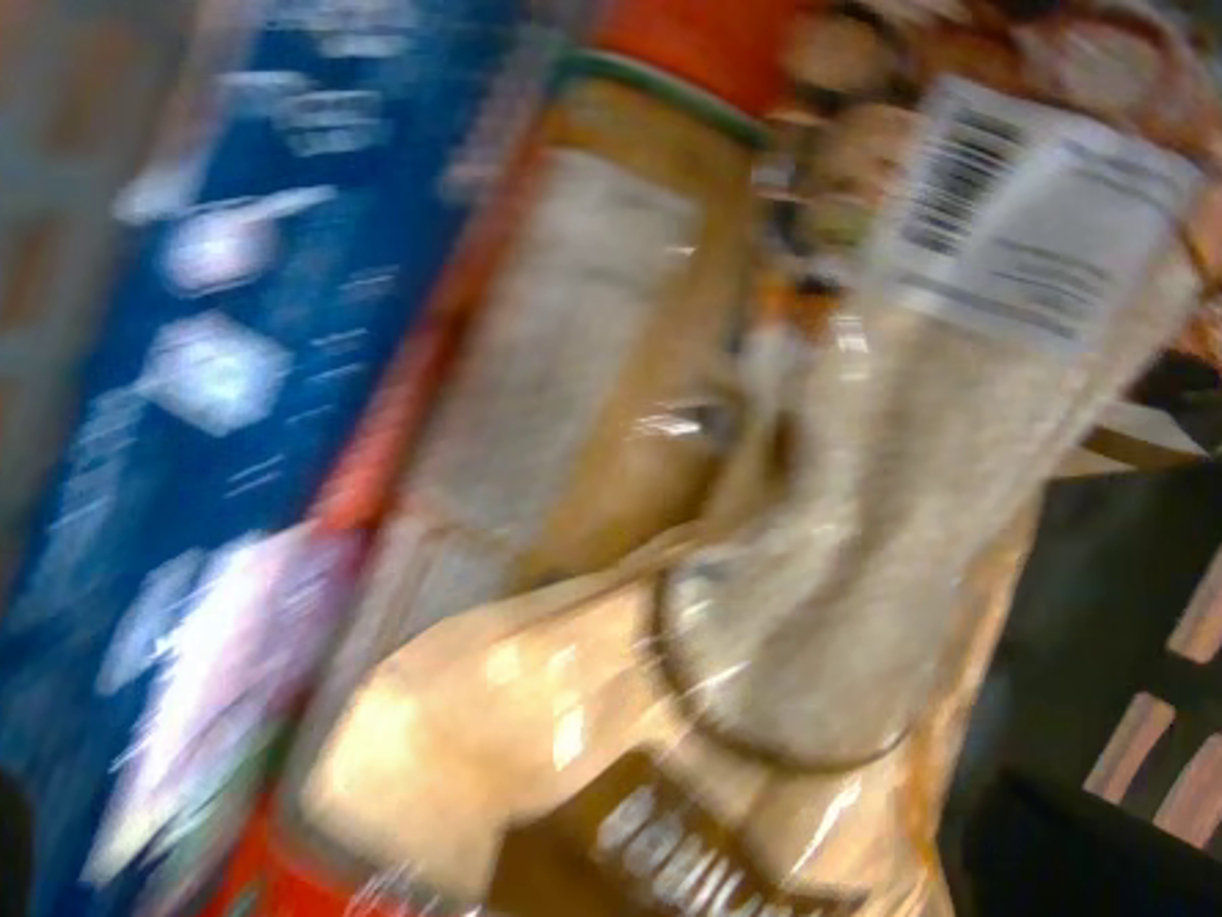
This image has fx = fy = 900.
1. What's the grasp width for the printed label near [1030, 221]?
That'd be about 5 cm.
